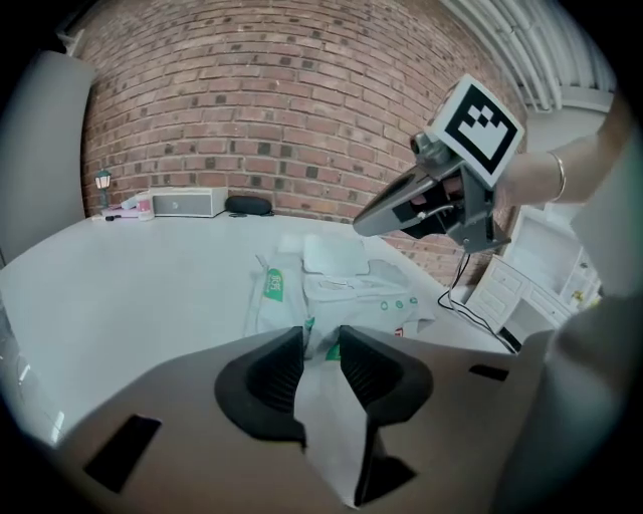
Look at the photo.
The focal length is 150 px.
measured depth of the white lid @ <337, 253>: 0.17 m
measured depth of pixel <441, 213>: 0.14 m
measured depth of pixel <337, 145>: 0.48 m
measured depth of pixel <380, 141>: 0.49 m
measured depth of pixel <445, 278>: 1.01 m
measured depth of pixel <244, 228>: 0.35 m
